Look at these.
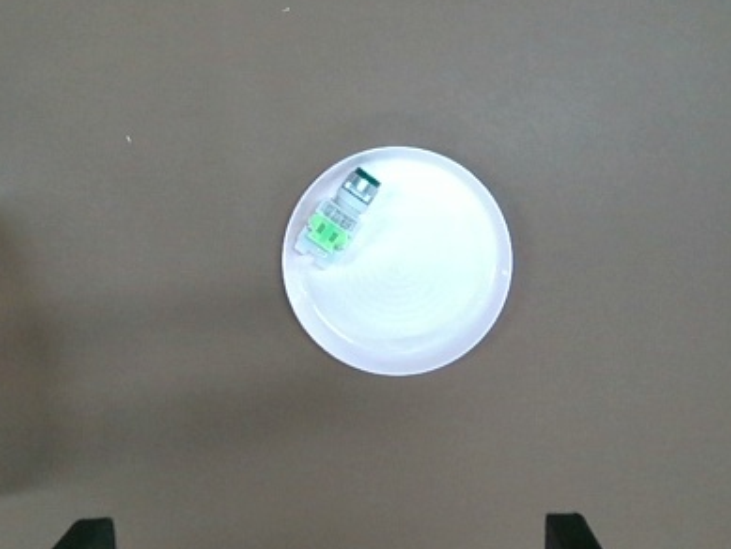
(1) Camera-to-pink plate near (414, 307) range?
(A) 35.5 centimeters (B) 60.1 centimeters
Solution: B
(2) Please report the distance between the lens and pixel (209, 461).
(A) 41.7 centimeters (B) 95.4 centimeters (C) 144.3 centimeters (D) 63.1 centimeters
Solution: D
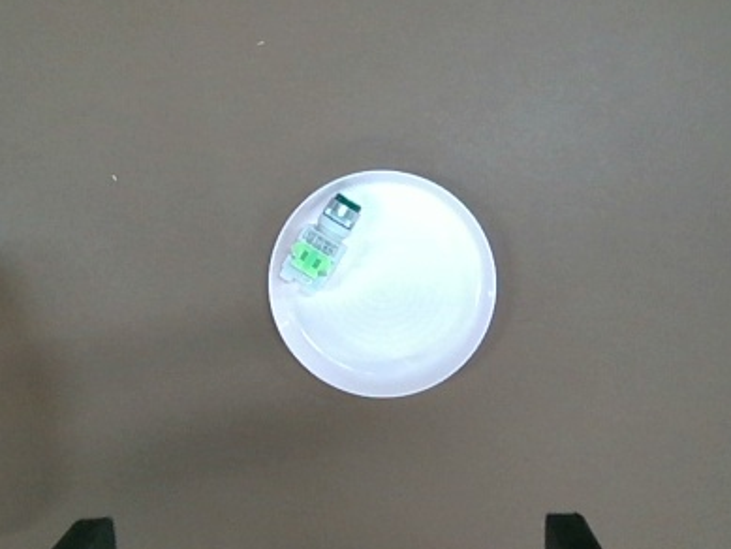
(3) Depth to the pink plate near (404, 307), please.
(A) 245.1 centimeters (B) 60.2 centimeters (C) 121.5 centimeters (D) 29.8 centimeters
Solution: B
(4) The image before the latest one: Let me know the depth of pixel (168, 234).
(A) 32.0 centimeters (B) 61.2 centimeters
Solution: B
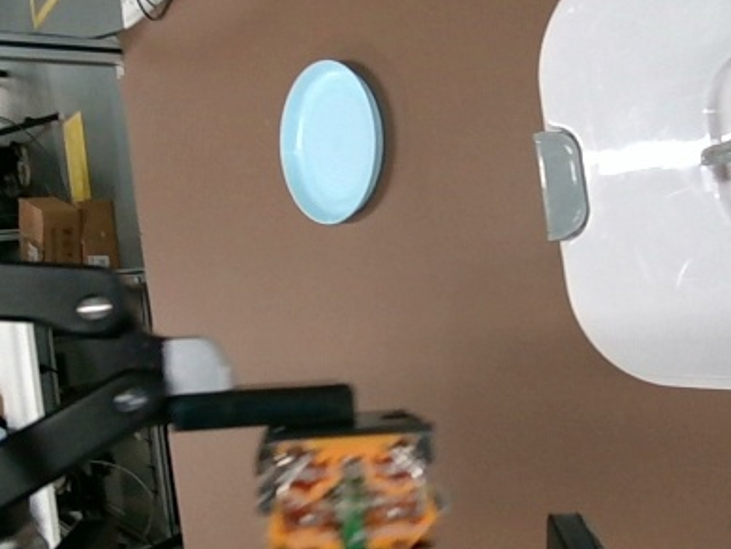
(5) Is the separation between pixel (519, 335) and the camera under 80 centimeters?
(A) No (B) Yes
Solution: B
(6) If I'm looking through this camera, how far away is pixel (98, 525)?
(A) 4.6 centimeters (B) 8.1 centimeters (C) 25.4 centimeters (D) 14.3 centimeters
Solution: D
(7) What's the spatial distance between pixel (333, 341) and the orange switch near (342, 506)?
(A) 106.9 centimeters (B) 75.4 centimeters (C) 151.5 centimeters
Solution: B
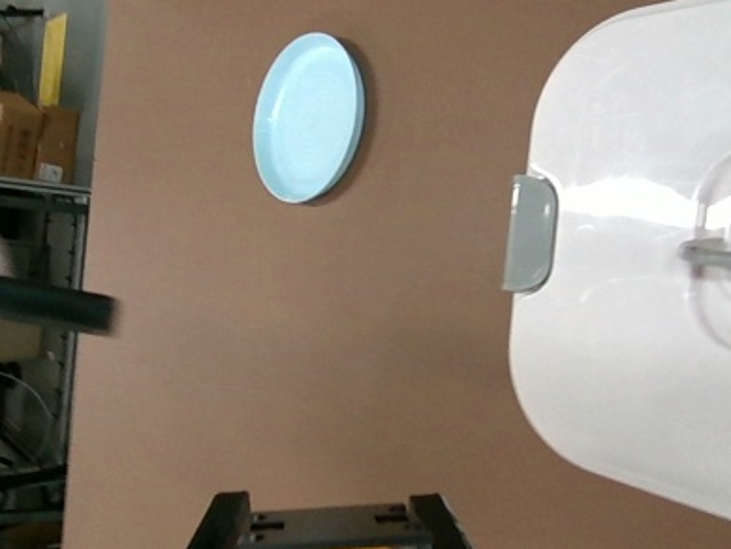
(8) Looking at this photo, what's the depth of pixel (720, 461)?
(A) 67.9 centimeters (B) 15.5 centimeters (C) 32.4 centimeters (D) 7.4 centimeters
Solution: C
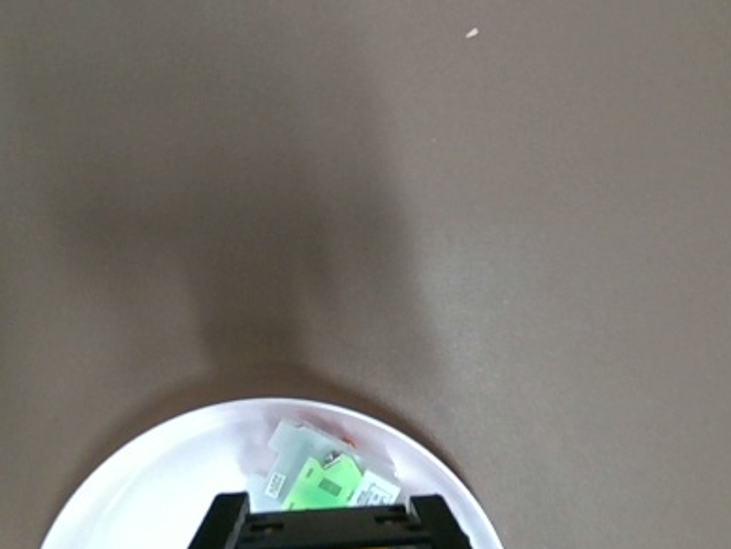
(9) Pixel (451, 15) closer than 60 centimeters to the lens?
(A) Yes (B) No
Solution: A
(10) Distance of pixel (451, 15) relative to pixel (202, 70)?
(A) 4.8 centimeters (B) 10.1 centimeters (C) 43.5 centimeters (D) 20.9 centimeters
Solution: B
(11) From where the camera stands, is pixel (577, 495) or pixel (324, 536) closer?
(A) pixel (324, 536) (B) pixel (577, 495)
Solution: A
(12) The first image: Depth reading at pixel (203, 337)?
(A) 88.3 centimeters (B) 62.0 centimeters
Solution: B
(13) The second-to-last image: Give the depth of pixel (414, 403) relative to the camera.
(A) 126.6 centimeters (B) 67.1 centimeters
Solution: B
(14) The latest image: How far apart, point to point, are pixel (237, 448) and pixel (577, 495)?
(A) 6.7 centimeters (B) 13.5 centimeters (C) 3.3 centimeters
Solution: B
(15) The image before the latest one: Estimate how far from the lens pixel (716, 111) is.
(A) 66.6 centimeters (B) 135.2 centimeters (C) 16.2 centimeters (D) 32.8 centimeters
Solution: D
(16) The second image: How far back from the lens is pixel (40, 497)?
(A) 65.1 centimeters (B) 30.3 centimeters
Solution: A
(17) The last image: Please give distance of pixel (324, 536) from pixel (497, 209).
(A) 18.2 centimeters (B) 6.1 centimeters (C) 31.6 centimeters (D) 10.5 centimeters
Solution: A
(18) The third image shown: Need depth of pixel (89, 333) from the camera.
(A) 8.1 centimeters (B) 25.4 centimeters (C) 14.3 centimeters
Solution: C
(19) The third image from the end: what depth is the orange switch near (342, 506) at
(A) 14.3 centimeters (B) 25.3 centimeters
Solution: A
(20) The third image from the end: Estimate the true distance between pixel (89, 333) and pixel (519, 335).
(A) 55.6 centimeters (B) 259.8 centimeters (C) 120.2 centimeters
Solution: A
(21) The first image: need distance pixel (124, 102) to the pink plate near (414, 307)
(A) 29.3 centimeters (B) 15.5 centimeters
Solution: A
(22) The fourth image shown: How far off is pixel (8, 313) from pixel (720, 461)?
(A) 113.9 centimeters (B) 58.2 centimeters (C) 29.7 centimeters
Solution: C
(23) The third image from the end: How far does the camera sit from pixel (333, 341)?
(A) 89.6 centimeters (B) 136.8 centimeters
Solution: A
